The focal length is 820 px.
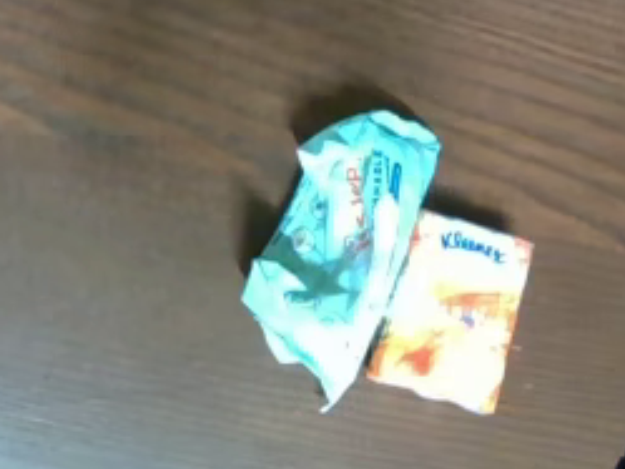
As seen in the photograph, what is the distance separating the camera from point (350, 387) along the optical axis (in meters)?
0.363

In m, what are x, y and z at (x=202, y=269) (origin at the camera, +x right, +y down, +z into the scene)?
(-0.048, 0.015, 0.348)

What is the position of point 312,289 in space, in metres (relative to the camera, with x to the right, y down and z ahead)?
(-0.001, 0.021, 0.319)

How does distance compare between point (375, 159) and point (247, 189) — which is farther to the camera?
point (247, 189)

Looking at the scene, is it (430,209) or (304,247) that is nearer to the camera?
(304,247)

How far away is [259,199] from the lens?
35.7cm

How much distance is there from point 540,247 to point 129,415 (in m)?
0.203

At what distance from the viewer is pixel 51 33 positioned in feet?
1.100

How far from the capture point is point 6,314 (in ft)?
1.062

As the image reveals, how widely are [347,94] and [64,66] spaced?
0.416 ft

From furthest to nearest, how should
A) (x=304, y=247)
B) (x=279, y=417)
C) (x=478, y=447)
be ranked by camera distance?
(x=478, y=447), (x=279, y=417), (x=304, y=247)

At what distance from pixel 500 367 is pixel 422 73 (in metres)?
0.136

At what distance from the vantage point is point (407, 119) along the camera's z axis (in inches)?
14.93

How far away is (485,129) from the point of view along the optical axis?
390mm

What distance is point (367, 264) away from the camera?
1.070ft

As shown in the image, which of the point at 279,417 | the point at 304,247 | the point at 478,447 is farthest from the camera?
the point at 478,447

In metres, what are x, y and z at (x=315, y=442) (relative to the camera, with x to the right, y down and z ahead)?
(0.000, 0.089, 0.357)

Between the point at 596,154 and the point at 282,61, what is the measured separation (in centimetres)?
15.9

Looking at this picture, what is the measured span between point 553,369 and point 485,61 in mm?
146

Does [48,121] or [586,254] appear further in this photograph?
[586,254]

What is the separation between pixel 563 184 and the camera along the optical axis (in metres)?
0.400

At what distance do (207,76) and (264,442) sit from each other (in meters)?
0.160

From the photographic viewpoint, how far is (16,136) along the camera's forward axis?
0.328 m
